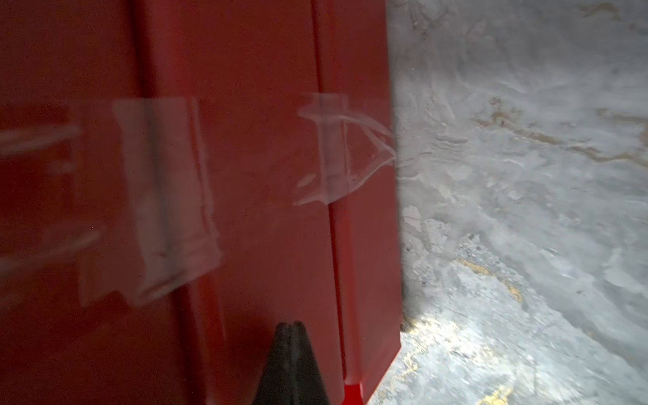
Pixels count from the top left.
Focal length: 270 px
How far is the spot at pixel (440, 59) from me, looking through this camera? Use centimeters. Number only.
15.9
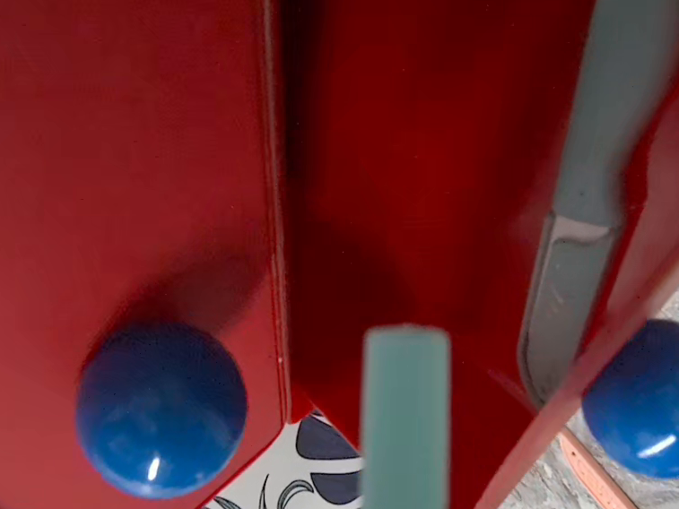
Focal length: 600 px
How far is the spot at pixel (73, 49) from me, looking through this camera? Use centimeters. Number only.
8.2
